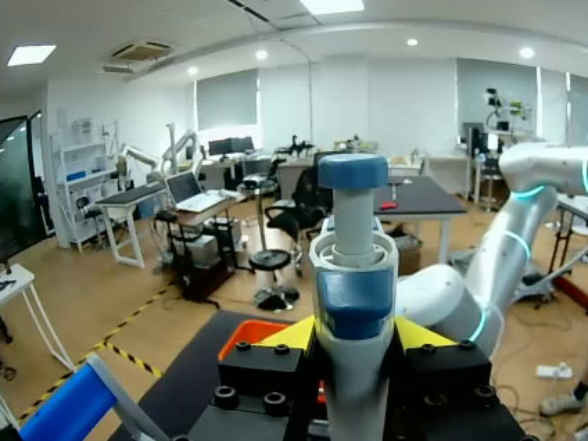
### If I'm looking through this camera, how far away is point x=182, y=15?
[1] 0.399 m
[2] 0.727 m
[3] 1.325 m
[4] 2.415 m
[4]

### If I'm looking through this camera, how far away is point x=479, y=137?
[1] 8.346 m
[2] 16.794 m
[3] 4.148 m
[3]

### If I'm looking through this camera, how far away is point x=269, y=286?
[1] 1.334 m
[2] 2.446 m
[2]

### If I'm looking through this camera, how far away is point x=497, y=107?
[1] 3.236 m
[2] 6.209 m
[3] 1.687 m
[3]

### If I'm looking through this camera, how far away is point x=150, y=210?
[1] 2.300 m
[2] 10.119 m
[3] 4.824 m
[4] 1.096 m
[3]

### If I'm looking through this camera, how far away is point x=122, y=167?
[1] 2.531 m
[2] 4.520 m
[1]

